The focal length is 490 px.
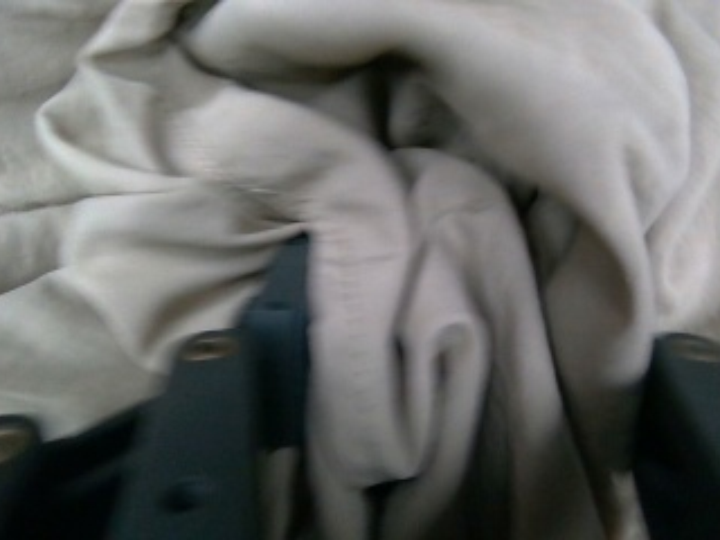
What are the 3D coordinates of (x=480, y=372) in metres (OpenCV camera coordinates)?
(0.021, 0.017, 0.082)

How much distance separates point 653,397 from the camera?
0.072 m

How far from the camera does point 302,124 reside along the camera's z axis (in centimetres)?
10.3

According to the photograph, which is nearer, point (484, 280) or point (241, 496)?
point (241, 496)

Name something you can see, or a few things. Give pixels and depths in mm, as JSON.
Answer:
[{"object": "beige garment", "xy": [412, 338], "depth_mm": 85}]

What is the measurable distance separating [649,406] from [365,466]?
4.7 cm

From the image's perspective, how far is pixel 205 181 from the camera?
4.46 inches

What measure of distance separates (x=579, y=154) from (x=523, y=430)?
49mm

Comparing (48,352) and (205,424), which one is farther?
(48,352)

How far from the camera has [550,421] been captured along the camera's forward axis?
0.079 m

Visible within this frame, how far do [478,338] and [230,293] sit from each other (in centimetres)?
5.4

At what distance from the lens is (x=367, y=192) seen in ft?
0.318

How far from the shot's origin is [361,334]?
3.35 inches

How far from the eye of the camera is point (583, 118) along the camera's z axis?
83 millimetres

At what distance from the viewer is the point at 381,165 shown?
0.100m

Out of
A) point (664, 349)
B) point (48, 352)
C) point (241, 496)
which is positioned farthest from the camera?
point (48, 352)

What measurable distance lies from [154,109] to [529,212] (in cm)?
9.0

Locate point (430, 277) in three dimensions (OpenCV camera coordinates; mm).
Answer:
(13, 1, 89)
